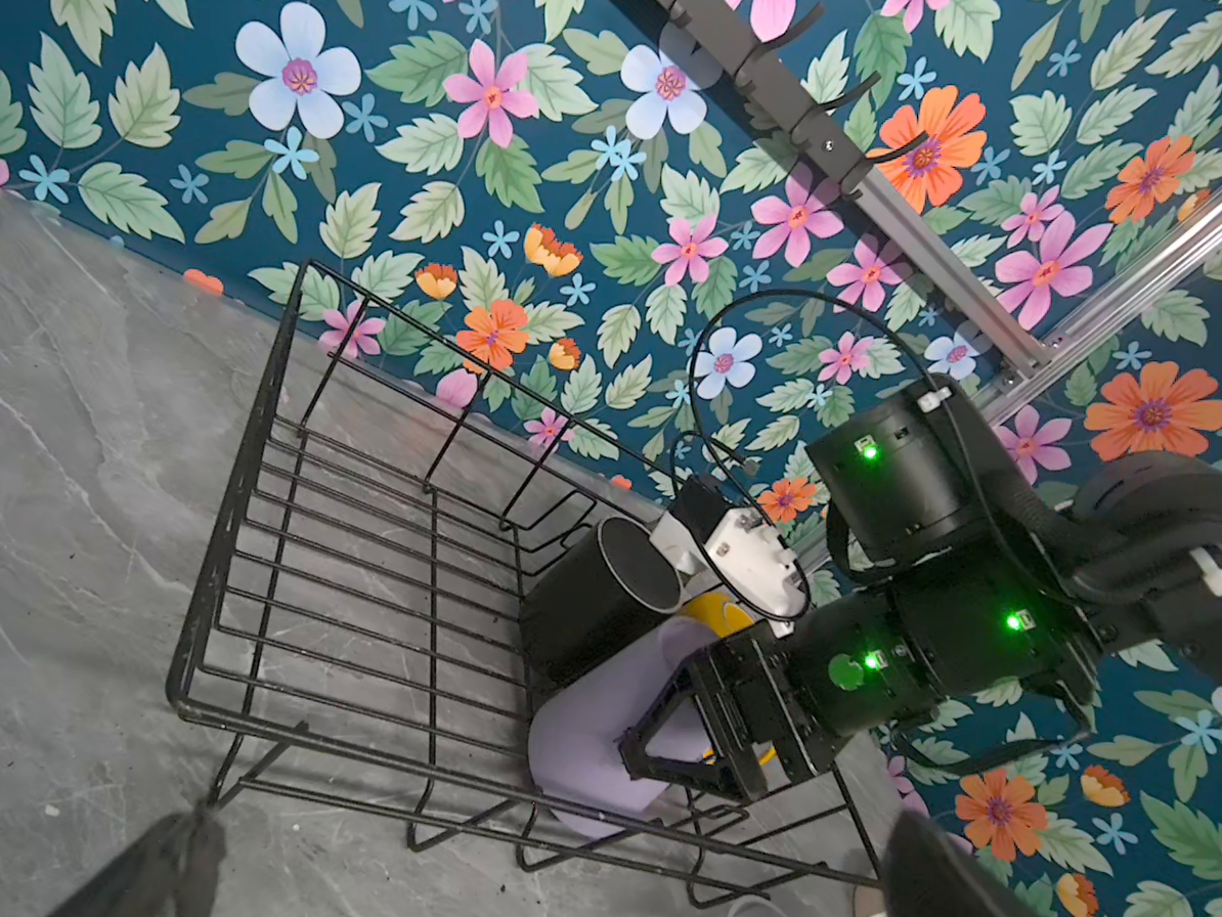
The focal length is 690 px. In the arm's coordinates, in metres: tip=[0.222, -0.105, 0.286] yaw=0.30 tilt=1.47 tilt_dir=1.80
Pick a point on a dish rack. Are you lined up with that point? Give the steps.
Dish rack: at (387, 537)
Going straight down, the gripper lands: below the image
Offset right in the image ~ 0.050 m
Offset up in the image ~ 0.358 m
Image right, in the arm's axes = (cos(yaw), sin(yaw)) = (cos(0.30), sin(0.30)) = (0.955, 0.296)
Image up, in the arm's axes = (-sin(yaw), cos(yaw)) = (-0.296, 0.955)
Move = offset right * image right + offset up * image up = 0.050 * (0.955, 0.296) + 0.358 * (-0.296, 0.955) = (-0.058, 0.357) m
Target = tip + move = (0.222, -0.105) + (-0.058, 0.357) = (0.164, 0.252) m
Distance to move = sqrt((-0.058)**2 + 0.357**2) = 0.362 m
Lined up (within 0.02 m)? 0.362 >= 0.02, so no
